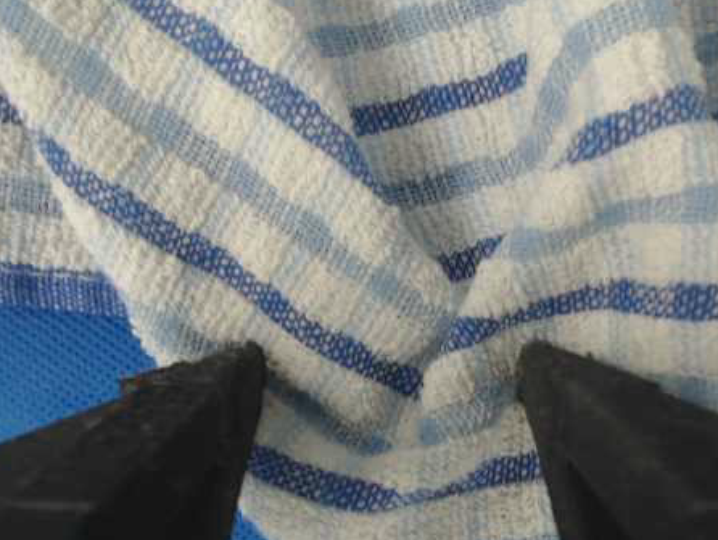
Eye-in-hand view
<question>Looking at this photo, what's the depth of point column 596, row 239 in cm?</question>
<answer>Around 15.8 centimetres.</answer>
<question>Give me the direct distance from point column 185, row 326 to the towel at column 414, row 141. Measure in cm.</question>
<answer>Around 4.6 centimetres.</answer>
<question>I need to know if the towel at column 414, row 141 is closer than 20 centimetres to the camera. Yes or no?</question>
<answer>Yes.</answer>
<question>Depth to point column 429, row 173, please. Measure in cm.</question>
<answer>Around 16.6 centimetres.</answer>
